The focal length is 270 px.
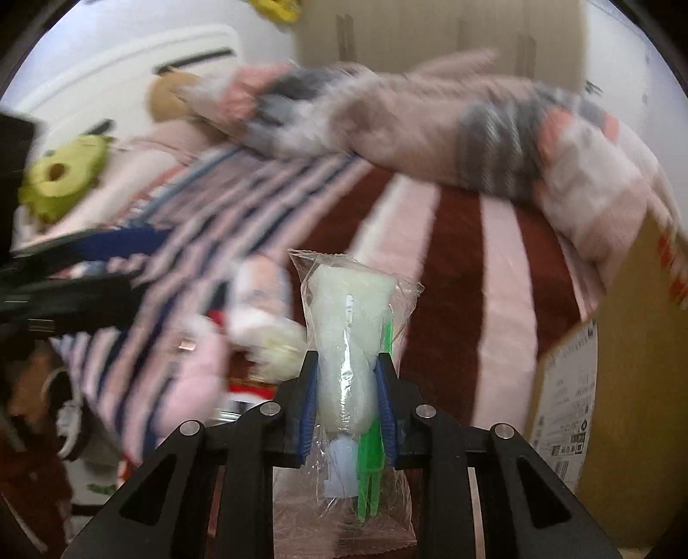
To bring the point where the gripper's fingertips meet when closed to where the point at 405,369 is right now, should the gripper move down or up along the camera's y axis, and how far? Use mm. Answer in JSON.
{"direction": "down", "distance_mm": 28}

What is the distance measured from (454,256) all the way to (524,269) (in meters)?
0.093

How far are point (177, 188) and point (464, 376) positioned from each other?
0.688 m

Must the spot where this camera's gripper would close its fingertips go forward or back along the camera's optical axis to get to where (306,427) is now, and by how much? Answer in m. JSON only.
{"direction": "back", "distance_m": 0.054}

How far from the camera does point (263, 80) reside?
539 millimetres

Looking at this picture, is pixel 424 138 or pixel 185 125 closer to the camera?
pixel 424 138

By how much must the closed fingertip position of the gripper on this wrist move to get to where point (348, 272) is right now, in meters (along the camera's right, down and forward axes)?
(0.001, -0.047, 0.010)

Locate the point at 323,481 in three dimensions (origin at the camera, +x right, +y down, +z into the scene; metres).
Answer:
(-0.010, 0.091, 0.104)

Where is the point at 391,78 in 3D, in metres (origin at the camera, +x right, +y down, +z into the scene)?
(0.115, -0.523, 0.481)

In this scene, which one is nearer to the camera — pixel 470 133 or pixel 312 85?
pixel 470 133

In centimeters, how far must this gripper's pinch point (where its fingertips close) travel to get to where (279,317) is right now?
12.8

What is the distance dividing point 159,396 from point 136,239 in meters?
0.177

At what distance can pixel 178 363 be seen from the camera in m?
0.219

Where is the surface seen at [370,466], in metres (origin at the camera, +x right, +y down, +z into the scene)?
(0.012, 0.079, 0.102)

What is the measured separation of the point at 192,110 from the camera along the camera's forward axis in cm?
63.3

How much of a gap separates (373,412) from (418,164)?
43.6 cm

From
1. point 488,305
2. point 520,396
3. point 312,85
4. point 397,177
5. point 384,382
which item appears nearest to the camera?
point 384,382

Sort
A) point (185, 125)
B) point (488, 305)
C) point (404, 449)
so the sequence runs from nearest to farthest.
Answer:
point (404, 449), point (488, 305), point (185, 125)

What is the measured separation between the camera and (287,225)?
0.363m

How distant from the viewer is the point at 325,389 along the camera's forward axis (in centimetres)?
10.9

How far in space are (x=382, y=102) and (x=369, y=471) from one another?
60.1 centimetres

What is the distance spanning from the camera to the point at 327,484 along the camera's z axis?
103 mm

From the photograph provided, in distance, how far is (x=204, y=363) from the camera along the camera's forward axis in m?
0.183

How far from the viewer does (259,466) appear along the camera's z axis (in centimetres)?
5.4

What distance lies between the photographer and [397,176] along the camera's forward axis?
0.451 m

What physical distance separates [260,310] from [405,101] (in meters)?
0.490

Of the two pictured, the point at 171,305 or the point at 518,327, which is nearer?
the point at 518,327
